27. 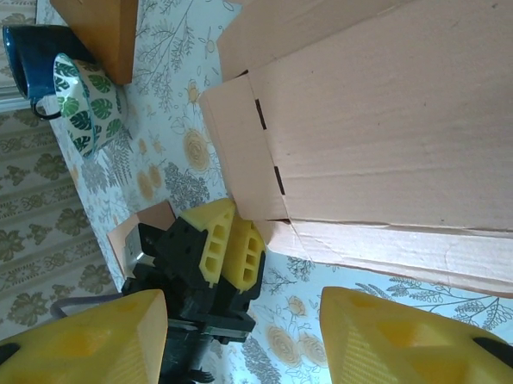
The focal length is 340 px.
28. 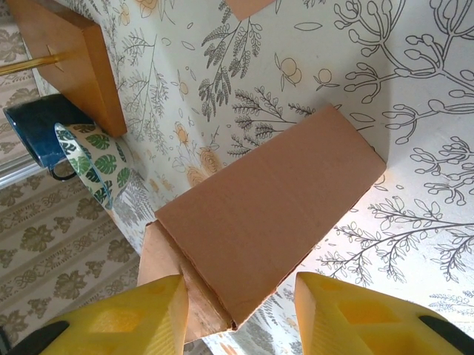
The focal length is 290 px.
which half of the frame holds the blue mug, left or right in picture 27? Left
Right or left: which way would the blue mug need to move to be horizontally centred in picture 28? Right
